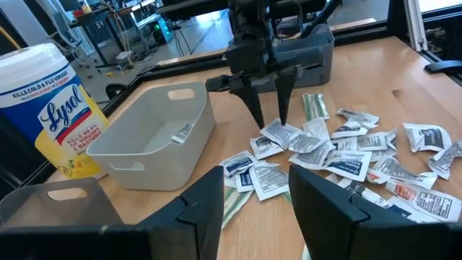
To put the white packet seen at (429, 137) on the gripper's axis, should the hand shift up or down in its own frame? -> down
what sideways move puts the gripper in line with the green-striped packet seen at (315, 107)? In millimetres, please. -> 132 millimetres to the right
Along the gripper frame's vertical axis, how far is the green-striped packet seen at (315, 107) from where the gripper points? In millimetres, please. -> 42 millimetres down
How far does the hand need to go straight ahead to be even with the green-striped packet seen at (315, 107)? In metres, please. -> 0.301 metres
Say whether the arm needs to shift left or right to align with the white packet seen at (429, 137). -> right
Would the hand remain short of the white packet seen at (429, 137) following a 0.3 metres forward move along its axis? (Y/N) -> N
